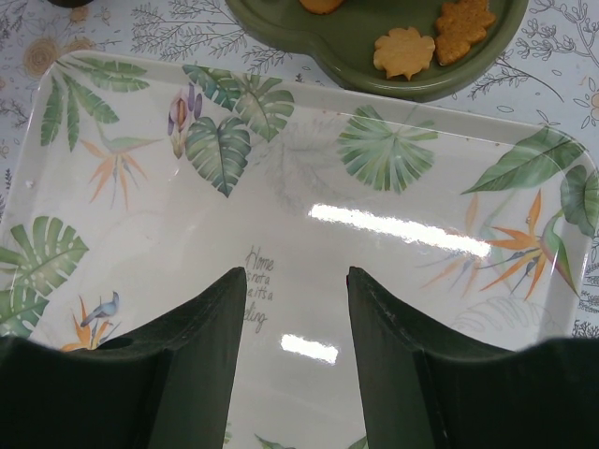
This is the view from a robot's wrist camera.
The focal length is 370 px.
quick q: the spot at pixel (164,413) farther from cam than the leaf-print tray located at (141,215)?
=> no
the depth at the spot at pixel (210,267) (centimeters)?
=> Estimated at 29.1cm.
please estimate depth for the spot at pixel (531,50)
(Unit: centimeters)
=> About 26.5cm.
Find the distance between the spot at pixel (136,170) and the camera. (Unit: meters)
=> The depth is 0.311m.
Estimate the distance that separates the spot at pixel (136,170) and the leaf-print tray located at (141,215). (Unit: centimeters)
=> Just about 3.9cm.
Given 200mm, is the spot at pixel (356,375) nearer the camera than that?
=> no
